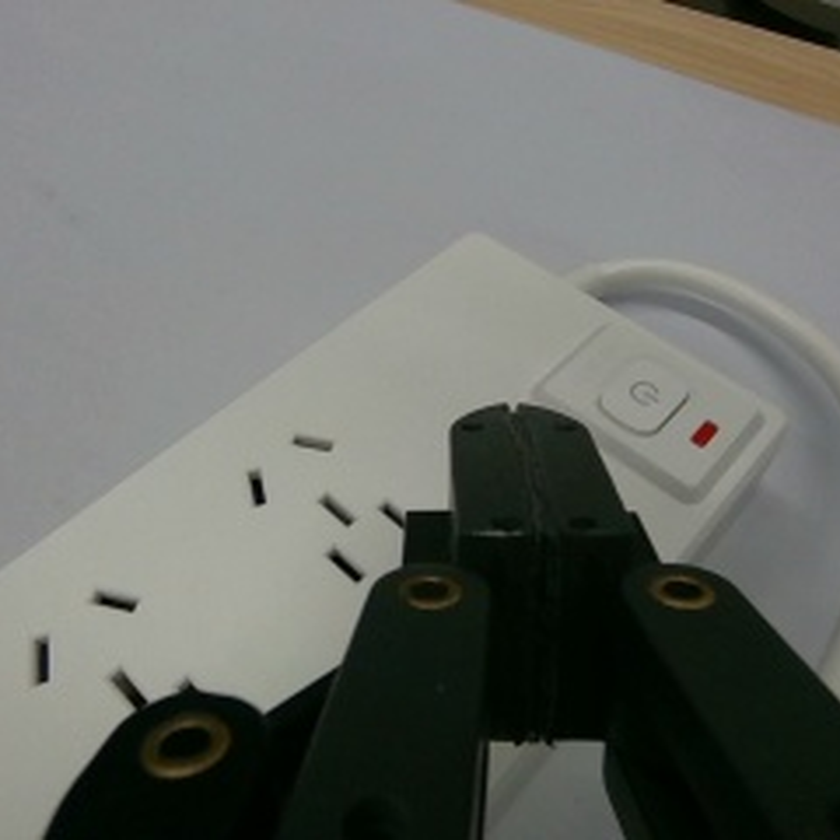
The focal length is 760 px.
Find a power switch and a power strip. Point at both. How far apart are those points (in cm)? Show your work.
Power switch: at (645, 393), depth: about 15.1 cm
Power strip: at (197, 586), depth: about 12.7 cm
Offset in the image plane: about 8.8 cm
Depth offset = 15.1 - 12.7 = 2.4 cm
Total distance = sqrt(offset in the image plane^2 + depth offset^2) = sqrt(8.8^2 + 2.4^2) = 9.1 cm
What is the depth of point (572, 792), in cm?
13.1
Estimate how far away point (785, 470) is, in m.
0.17
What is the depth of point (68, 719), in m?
0.11
